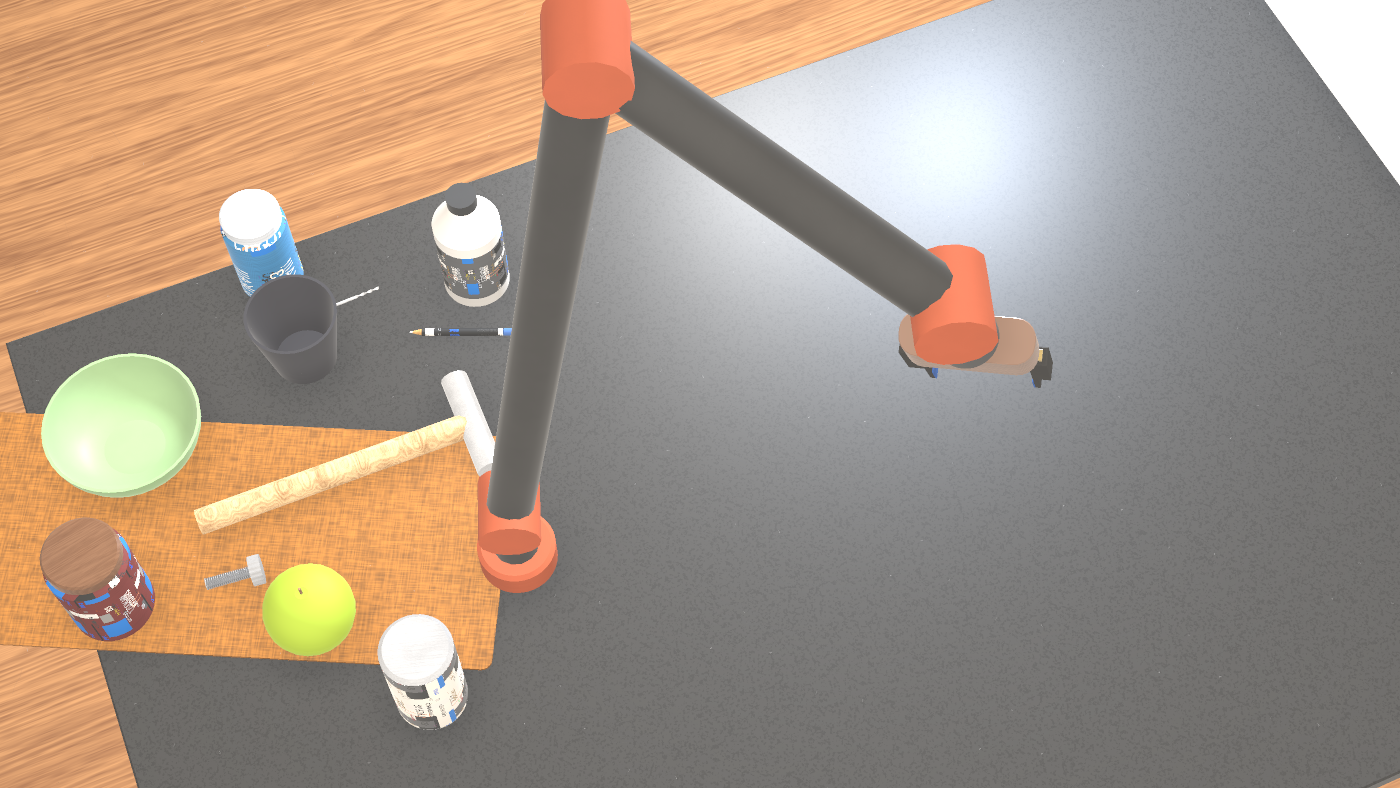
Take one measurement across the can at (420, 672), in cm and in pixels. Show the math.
Physical size ≈ 6.4 cm
Edges: (388, 683), (459, 660)
Size in the image = √((459 - 388)² + (683 - 660)²) = 75 px
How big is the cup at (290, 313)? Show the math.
Physical size ≈ 10.5 cm
Edges: (290, 275), (290, 381)
Size in the image = 381 - 275 = 106 px
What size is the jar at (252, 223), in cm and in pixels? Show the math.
Physical size ≈ 9.2 cm
Edges: (240, 191), (274, 277)
Size in the image = √((274 - 240)² + (277 - 191)²) = 92 px
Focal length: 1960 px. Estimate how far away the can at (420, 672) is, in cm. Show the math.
Depth = focal length · physical size / size in the image = 1960 · 6.4 / 75 = 167.3 cm
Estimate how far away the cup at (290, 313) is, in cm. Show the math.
Depth = focal length · physical size / size in the image = 1960 · 10.5 / 106 = 194.2 cm
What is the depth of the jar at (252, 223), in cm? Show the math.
Depth = focal length · physical size / size in the image = 1960 · 9.2 / 92 = 196.0 cm
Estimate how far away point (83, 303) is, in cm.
274.5
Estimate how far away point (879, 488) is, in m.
1.90
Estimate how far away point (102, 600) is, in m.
1.75
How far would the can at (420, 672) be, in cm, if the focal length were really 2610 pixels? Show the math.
Depth = focal length · physical size / size in the image = 2610 · 6.4 / 75 = 222.7 cm
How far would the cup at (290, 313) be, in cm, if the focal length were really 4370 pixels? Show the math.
Depth = focal length · physical size / size in the image = 4370 · 10.5 / 106 = 432.9 cm
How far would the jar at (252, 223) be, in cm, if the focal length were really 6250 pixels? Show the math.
Depth = focal length · physical size / size in the image = 6250 · 9.2 / 92 = 625.0 cm
